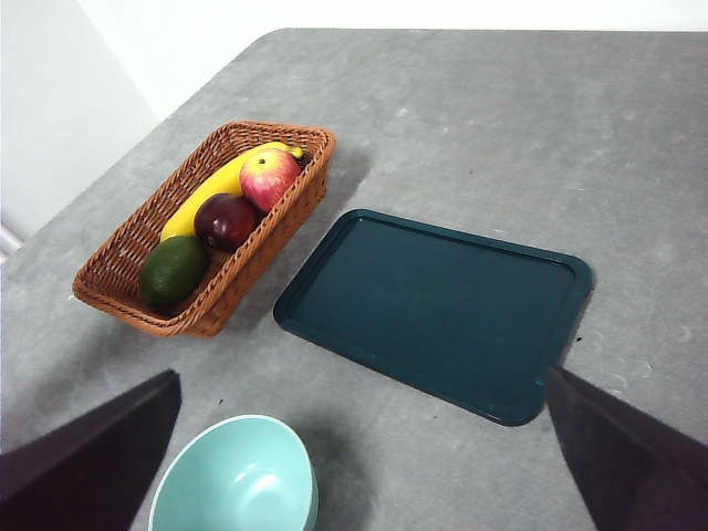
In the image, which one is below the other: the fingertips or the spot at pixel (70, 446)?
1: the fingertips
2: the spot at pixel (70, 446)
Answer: 2
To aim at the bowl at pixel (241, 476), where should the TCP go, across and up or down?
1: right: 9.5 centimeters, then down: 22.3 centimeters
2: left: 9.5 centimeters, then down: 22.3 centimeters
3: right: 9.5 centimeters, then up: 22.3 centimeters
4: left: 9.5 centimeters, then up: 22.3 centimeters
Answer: 2
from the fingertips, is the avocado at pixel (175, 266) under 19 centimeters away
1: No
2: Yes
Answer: 1
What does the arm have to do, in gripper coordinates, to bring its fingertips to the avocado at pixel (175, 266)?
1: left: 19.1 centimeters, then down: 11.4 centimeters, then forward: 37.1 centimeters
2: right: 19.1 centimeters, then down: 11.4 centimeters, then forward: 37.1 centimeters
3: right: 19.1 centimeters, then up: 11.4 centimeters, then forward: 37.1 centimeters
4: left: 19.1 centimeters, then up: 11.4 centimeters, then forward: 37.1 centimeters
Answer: 1
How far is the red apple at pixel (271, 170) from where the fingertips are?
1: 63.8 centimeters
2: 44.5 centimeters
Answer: 2
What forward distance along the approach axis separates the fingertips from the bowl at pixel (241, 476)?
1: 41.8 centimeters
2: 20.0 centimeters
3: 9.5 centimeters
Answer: 2
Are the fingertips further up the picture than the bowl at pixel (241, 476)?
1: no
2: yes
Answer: 2
